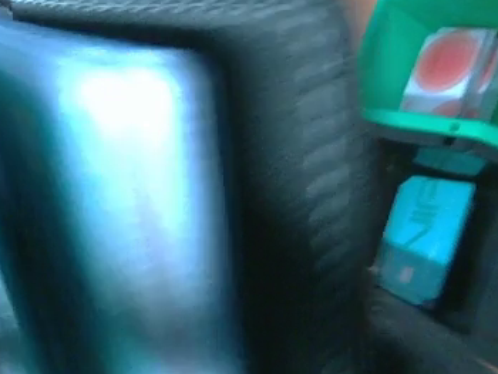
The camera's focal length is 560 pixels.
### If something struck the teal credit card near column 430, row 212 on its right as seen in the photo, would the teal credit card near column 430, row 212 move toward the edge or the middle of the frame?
the middle

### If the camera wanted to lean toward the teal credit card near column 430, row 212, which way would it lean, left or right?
right

